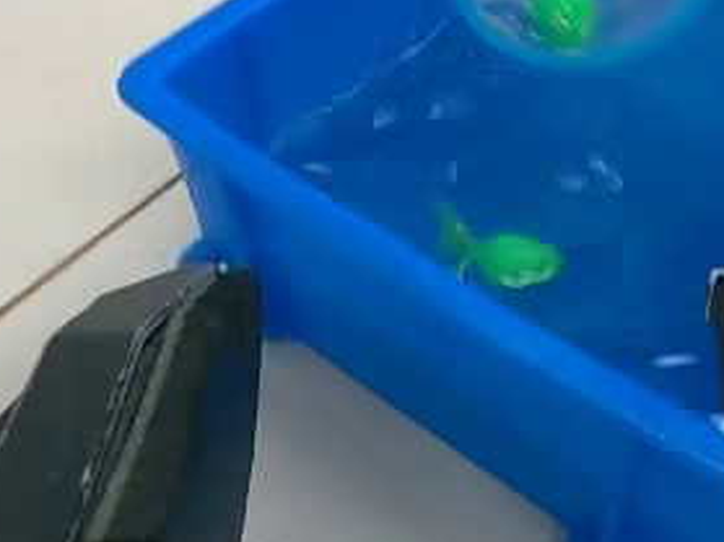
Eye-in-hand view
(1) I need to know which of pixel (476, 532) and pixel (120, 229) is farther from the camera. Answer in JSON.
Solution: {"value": "pixel (120, 229)"}
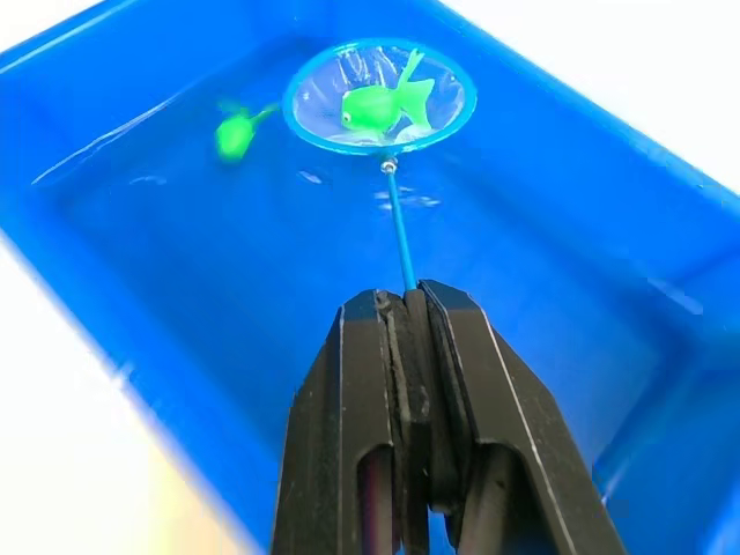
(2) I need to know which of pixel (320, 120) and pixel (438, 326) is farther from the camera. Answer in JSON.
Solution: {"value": "pixel (320, 120)"}
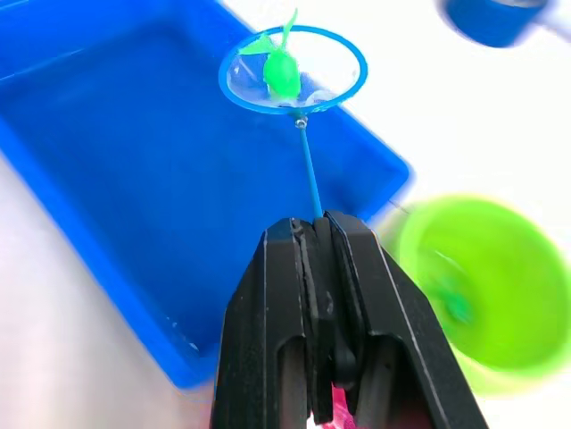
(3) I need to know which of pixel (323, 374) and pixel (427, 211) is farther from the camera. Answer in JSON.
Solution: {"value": "pixel (427, 211)"}
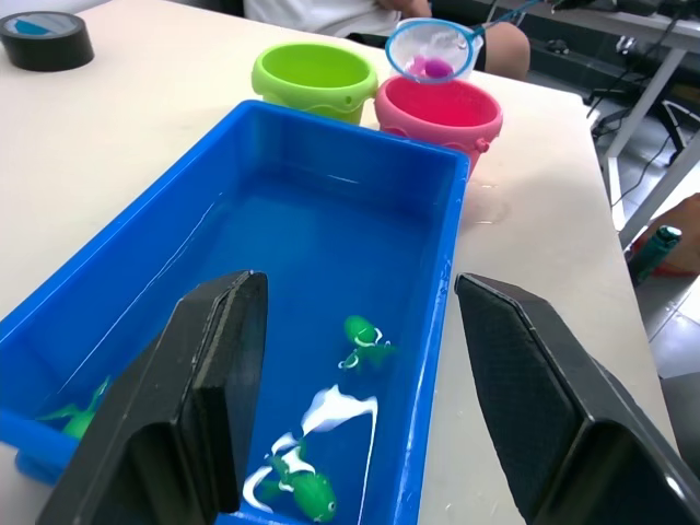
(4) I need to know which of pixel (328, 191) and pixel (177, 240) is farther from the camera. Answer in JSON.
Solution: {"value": "pixel (328, 191)"}
